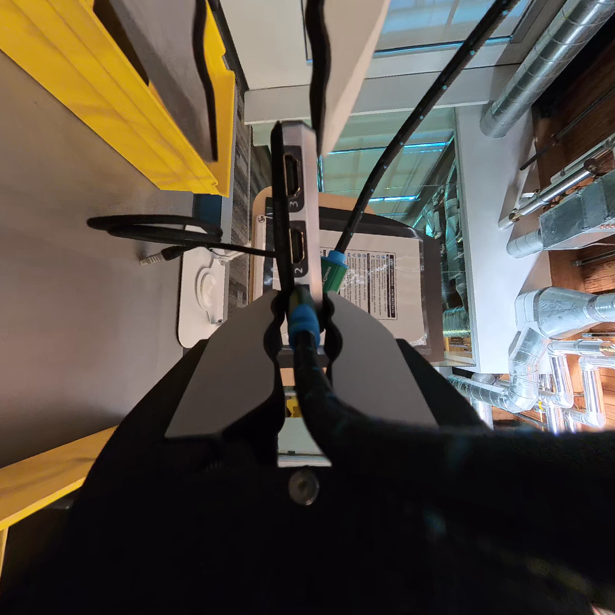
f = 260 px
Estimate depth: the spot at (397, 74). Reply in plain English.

The spot at (397, 74) sits 284.6 centimeters from the camera.

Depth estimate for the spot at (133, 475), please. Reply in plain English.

The distance from the camera to the spot at (133, 475) is 5.6 centimeters.

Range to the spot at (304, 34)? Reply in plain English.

From where the picture was taken, the spot at (304, 34) is about 248.7 centimeters away.

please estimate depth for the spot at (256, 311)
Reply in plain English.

The z-distance from the camera to the spot at (256, 311) is 11.0 centimeters.

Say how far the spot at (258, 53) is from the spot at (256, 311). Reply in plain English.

From the spot at (258, 53) to the spot at (256, 311) it is 366.2 centimeters.

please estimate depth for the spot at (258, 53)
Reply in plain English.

Looking through the camera, the spot at (258, 53) is about 264.4 centimeters away.

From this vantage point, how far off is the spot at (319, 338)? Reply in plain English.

The depth of the spot at (319, 338) is 8.6 centimeters.

